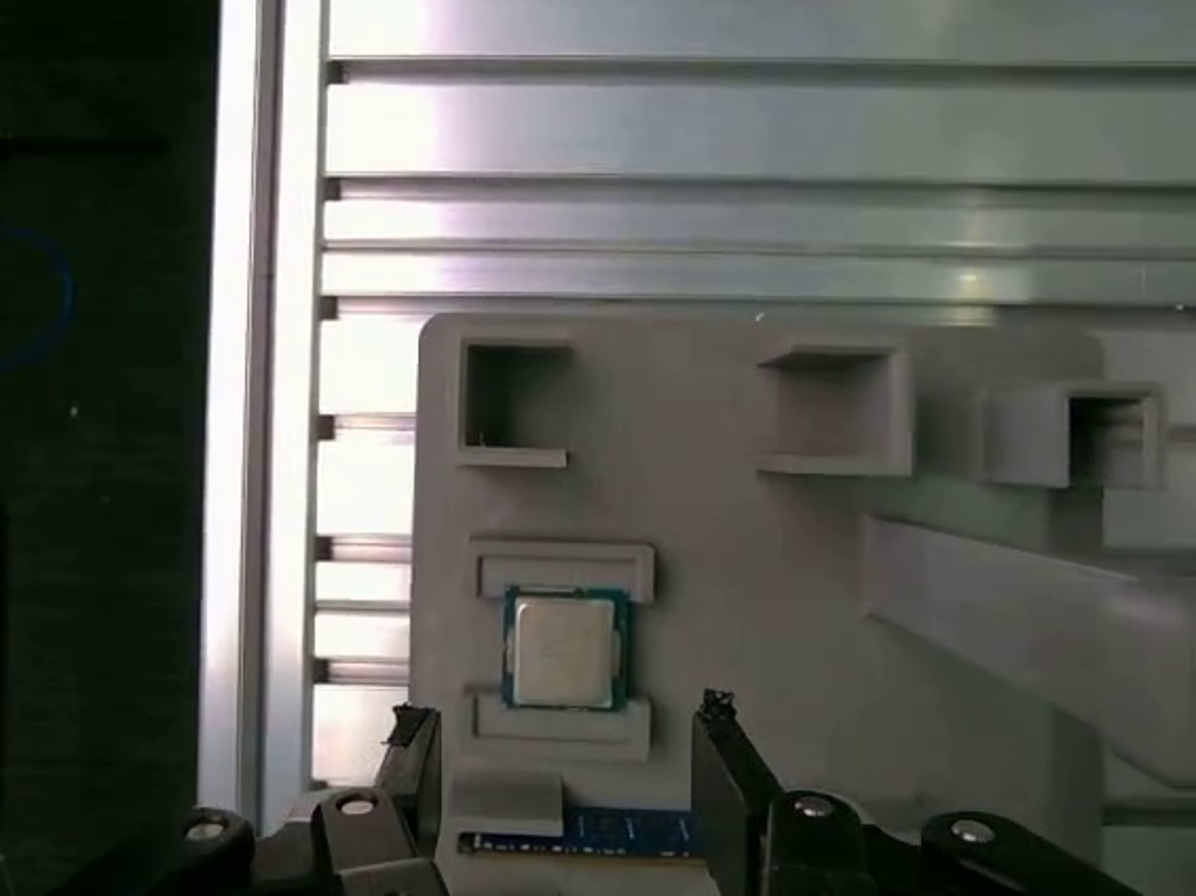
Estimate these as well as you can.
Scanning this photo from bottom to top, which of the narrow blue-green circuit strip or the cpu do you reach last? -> the cpu
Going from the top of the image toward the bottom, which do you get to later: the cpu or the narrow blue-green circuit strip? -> the narrow blue-green circuit strip
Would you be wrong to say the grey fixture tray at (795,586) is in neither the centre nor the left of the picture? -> no
